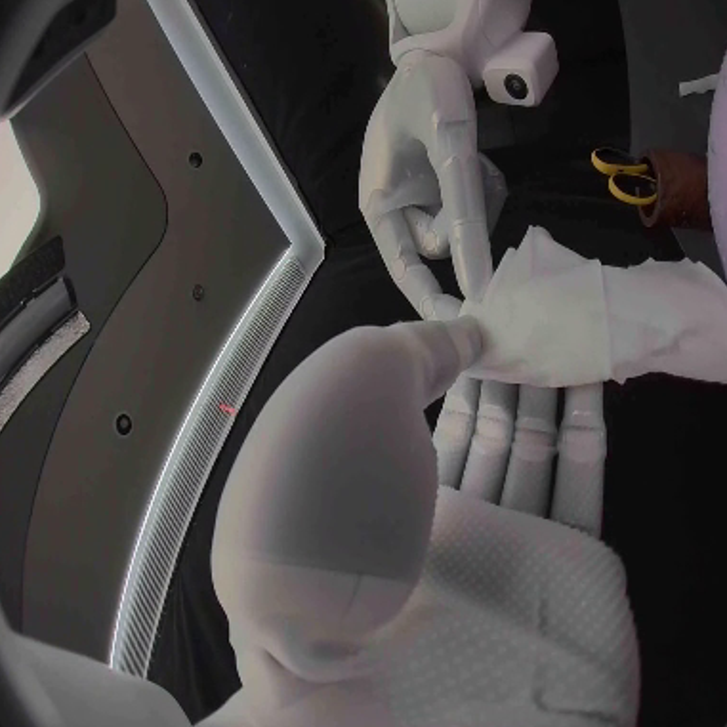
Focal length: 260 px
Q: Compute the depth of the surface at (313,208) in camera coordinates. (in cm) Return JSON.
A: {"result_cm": 154.4}
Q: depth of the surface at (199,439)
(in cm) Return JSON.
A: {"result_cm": 119.5}
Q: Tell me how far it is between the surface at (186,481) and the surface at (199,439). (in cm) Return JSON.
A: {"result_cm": 19.6}
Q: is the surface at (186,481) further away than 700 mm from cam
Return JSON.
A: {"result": true}
